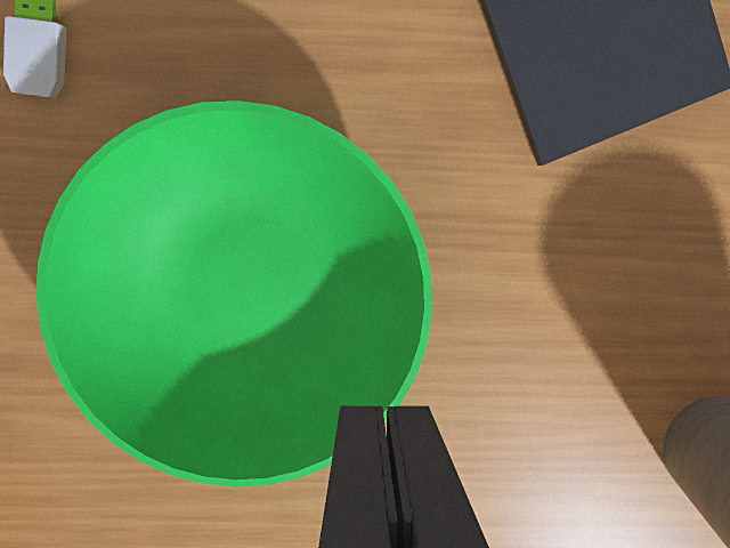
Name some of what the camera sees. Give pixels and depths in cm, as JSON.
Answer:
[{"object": "plug", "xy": [34, 49], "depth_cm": 23.0}, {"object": "bowl", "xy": [232, 291], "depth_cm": 25.1}, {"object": "tile", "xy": [603, 65], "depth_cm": 23.8}]

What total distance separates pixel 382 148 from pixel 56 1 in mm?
139

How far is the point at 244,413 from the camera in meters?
0.25

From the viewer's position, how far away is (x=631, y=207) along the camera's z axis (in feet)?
0.83

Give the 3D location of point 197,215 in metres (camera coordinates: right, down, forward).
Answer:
(-0.068, -0.024, 0.245)

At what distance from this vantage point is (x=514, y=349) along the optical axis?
263mm

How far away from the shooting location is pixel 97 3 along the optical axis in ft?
0.77

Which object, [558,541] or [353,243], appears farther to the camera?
[558,541]

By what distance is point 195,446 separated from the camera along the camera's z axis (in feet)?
0.76

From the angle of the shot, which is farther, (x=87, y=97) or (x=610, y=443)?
(x=610, y=443)

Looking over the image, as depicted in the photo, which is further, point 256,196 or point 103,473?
point 103,473

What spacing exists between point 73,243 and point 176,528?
0.452 ft

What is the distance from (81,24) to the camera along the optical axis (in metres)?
0.24

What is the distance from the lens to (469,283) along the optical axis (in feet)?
0.84

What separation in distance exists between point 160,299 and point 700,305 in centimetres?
23.0

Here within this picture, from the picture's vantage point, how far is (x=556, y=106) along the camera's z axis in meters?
0.24

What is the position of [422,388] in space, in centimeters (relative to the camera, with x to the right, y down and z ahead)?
(2.5, 5.0, 26.4)

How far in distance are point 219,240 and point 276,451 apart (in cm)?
8.7
